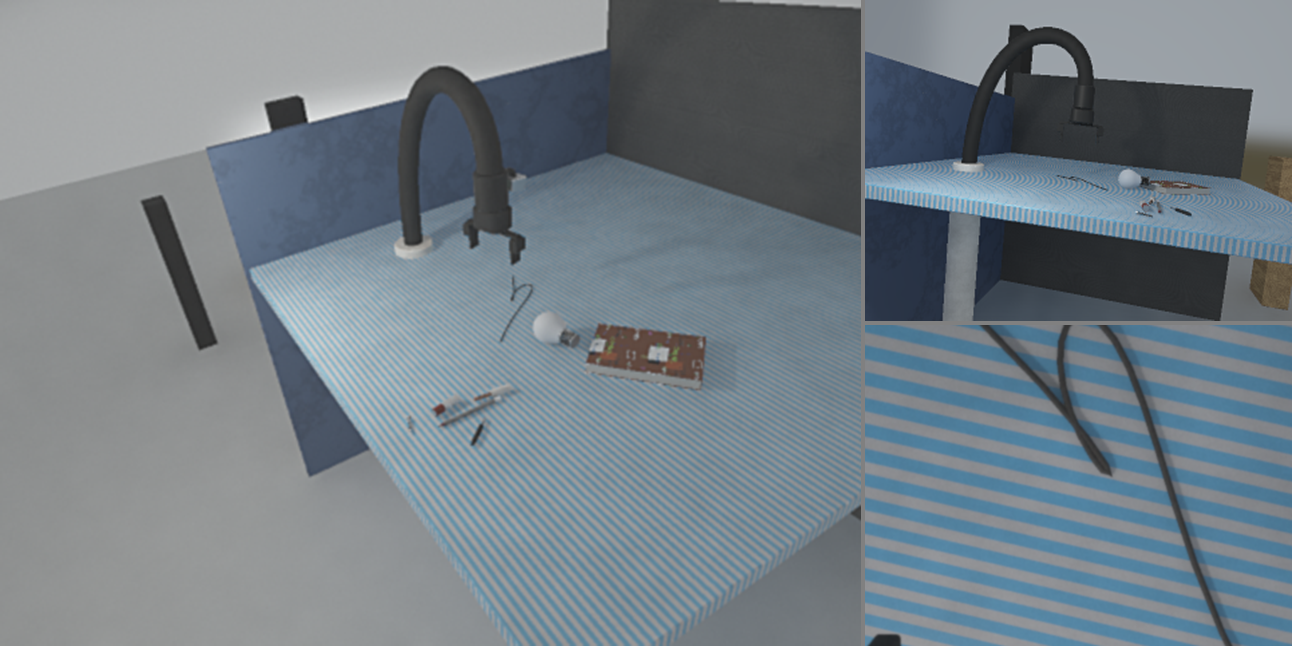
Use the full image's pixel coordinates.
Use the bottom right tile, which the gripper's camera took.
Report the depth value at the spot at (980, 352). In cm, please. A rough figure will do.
The camera is 21 cm from the spot at (980, 352).
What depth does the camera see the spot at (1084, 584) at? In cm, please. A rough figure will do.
I'd estimate 23 cm.
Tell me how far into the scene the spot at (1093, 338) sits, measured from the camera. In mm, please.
It's about 208 mm away.
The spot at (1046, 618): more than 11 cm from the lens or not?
Yes.
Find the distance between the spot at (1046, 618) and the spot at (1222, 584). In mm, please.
85 mm
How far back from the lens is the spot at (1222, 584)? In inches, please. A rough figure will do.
The camera is 9 in from the spot at (1222, 584).
